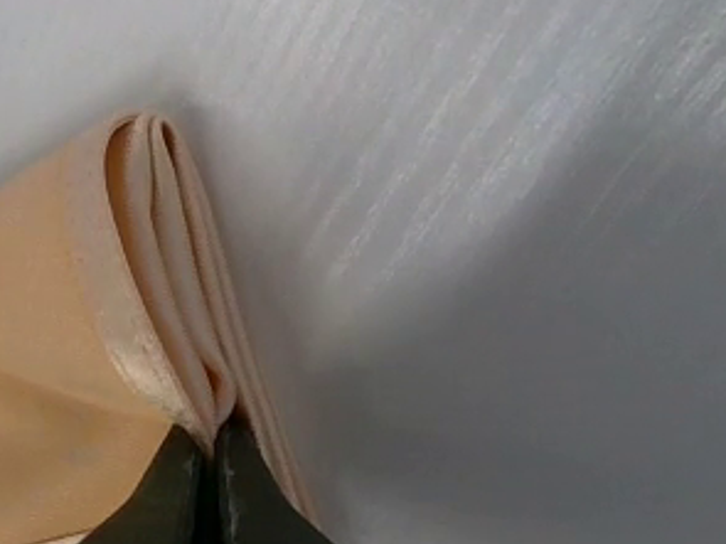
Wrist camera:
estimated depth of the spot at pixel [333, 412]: 14.1 centimeters
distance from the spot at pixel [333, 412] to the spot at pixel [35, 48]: 7.6 centimeters
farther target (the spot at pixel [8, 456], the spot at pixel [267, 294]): the spot at pixel [8, 456]
